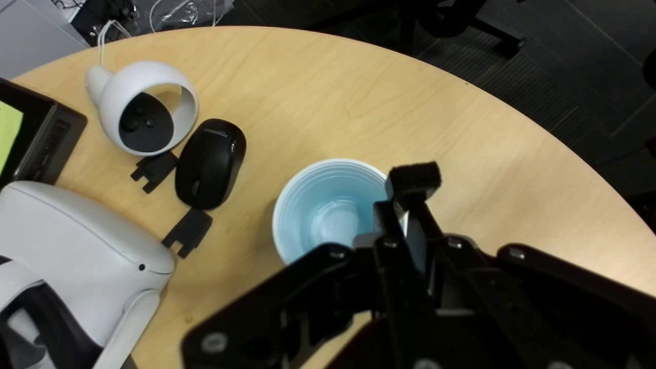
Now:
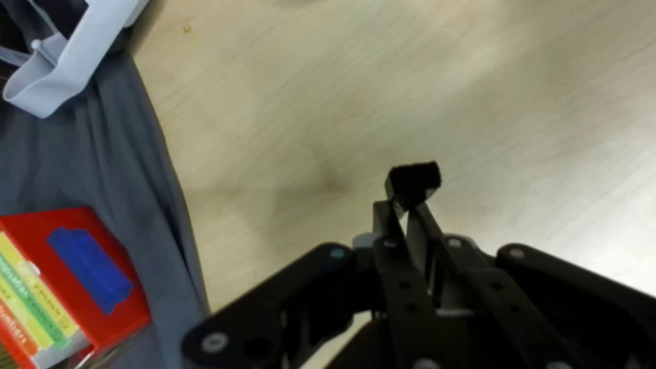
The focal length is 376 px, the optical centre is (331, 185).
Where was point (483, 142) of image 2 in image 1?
out of view
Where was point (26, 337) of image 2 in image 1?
out of view
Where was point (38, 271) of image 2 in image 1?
out of view
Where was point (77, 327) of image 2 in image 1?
out of view
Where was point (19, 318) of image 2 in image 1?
out of view
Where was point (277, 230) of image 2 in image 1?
out of view
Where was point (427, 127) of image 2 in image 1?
out of view
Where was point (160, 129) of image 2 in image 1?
out of view
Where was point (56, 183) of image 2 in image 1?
out of view
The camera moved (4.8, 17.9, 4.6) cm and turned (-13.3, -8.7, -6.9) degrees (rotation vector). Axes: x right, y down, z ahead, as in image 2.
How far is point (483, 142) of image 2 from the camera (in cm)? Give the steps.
Match in image 1: out of view, so can't triangulate
Depth ≈ 32.1 cm
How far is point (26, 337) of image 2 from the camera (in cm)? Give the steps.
Match in image 1: out of view, so can't triangulate
Depth ≈ 28.7 cm
